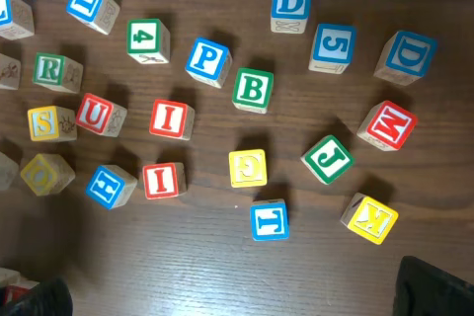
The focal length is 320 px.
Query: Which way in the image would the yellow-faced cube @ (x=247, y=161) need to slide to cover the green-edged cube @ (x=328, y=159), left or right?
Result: right
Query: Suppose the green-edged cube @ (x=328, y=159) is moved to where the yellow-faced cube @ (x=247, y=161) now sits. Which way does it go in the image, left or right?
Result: left
